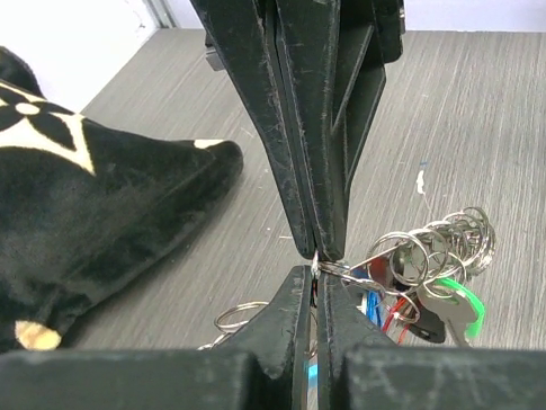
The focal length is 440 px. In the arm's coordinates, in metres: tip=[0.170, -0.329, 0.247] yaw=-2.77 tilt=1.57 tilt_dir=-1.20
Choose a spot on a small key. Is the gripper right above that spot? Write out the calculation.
Small key: at (456, 312)
Spot straight below the gripper: (311, 277)
Error right in the picture ≈ 0.050 m
Error up in the picture ≈ 0.006 m (as if seen from straight overhead; perspective puts the point's pixel below the landing spot)
Picture right, in the arm's axes = (cos(yaw), sin(yaw)) = (cos(-2.77), sin(-2.77)) = (-0.932, -0.363)
Picture up, in the arm's axes = (-sin(yaw), cos(yaw)) = (0.363, -0.932)
Move = error right × picture right + error up × picture up = 0.050 × (-0.932, -0.363) + 0.006 × (0.363, -0.932) = (-0.044, -0.024) m
New position = tip + move = (0.170, -0.329) + (-0.044, -0.024) = (0.126, -0.353) m
Distance to move = √((-0.044)² + (-0.024)²) = 0.050 m
Lined up (within 0.02 m)? 0.050 ≥ 0.02, so no
